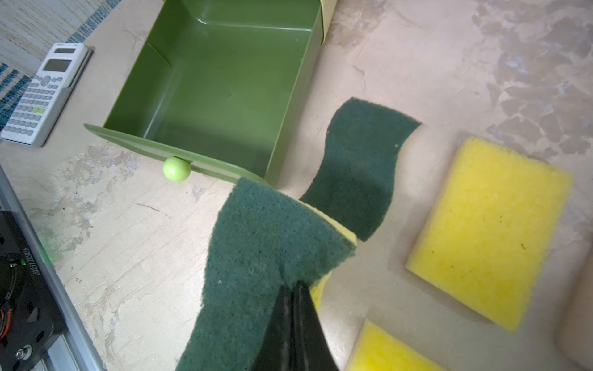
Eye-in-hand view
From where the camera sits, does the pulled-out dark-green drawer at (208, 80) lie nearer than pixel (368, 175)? no
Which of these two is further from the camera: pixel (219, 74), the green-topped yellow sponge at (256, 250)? pixel (219, 74)
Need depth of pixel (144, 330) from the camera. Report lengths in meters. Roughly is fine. 0.21 m from the camera.
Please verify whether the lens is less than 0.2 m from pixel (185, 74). no
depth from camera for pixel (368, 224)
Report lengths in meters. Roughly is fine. Roughly 0.17 m from the viewpoint.
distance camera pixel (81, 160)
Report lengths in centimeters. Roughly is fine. Its depth is about 29 cm.
